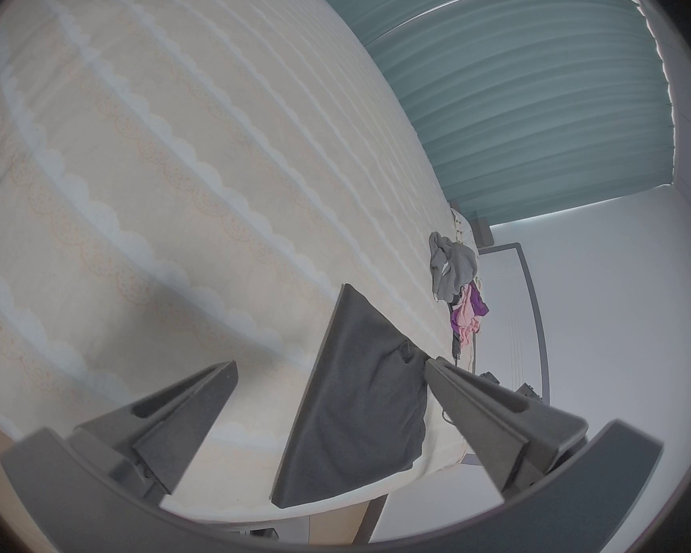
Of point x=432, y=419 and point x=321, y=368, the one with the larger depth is point x=432, y=419.
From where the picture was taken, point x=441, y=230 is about 33 inches away.
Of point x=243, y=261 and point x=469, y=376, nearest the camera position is point x=469, y=376.
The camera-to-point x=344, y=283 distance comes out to 10 inches.
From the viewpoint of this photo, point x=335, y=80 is 13 inches away.
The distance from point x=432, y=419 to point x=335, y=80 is 32 inches.
